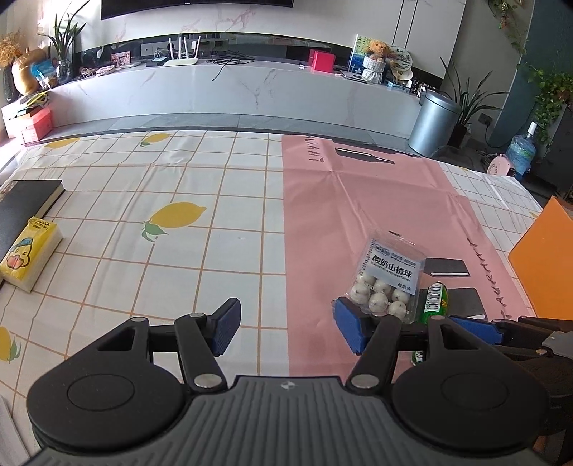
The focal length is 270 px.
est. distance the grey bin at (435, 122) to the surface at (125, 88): 186.7 centimetres.
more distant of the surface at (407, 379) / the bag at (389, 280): The bag at (389, 280).
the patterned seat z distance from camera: No patterned seat visible.
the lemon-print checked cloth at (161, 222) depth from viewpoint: 23.8 centimetres.
